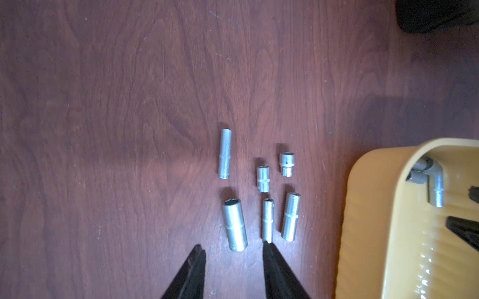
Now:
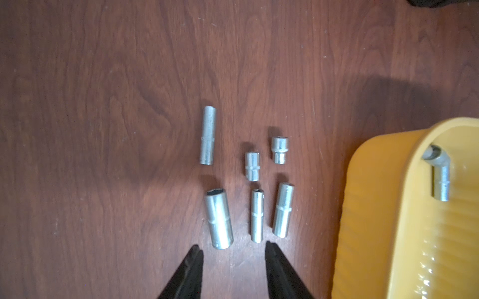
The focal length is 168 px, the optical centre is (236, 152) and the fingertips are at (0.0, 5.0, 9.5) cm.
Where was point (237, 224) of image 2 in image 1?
[250, 229]
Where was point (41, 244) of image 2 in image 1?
[87, 247]
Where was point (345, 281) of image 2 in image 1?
[347, 280]
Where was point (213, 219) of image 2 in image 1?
[230, 225]
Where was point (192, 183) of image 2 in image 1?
[211, 194]
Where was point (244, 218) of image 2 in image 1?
[256, 224]
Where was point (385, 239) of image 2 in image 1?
[380, 242]
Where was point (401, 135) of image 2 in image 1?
[394, 150]
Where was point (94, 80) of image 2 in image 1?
[131, 109]
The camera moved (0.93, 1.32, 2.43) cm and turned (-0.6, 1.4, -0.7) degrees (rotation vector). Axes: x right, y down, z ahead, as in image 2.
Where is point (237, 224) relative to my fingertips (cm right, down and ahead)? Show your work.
Match in image 1: (250, 229)
Lens distortion: small
Without the rotation = (250, 229) rotated by (0.6, -1.4, 0.7) degrees = (245, 227)
Parallax in x = 245 - 237 = 8 px, too small to triangulate
Estimated depth ≈ 16.6 cm
Right of the camera ≈ 0.1 cm
Down from the camera ≈ 6.7 cm
From the fingertips = (right, down, depth) - fingertips = (0.1, 6.7, 16.6) - (0.0, 5.0, 9.5) = (0.1, 1.7, 7.1) cm
Between the fingers? no
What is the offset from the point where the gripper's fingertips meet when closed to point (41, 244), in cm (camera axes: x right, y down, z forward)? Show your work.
Match in image 1: (87, 247)
Lens distortion: small
Without the rotation = (87, 247) rotated by (0.6, -1.4, 0.7) degrees = (79, 245)
Parallax in x = 79 - 41 = 38 px
Pixels from centre = 79 - 236 = -157 px
Depth = (focal length · move right - pixels from centre · move ahead) / parallax = (168 · 0.93 - (-157) · 2.43) / 38 = (156.24 - (-381.51)) / 38 = 537.75 / 38 = 14.2 cm
Right of the camera ≈ -16.6 cm
Down from the camera ≈ 7.4 cm
From the fingertips = (right, down, depth) - fingertips = (-16.6, 7.4, 14.2) - (0.0, 5.0, 9.5) = (-16.6, 2.4, 4.7) cm
Between the fingers? no
